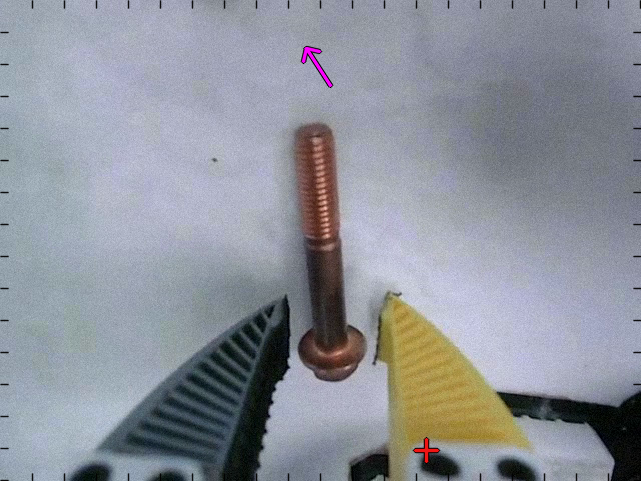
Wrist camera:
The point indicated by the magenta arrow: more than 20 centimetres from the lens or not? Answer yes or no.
No.
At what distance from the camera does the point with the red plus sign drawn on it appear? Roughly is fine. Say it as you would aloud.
Eight centimetres.
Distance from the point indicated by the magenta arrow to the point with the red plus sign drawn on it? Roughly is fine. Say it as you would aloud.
Eight centimetres.
